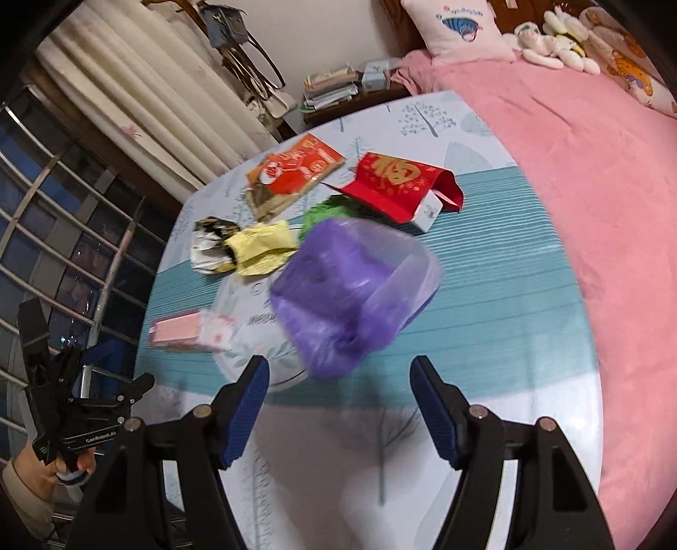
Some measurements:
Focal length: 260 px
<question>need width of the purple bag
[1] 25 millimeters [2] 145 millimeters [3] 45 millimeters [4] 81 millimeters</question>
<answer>4</answer>
